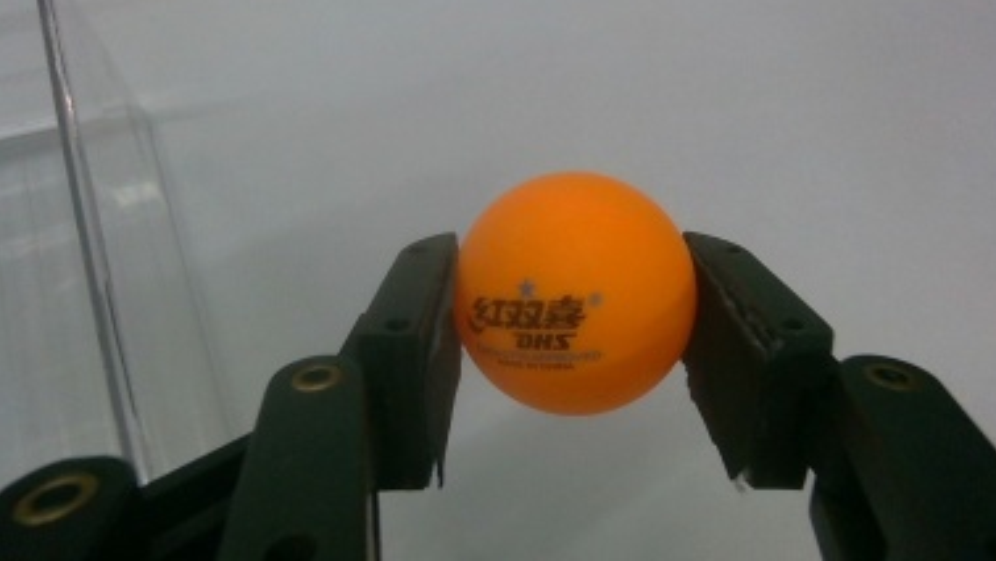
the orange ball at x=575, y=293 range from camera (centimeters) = 7
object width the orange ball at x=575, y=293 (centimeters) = 3
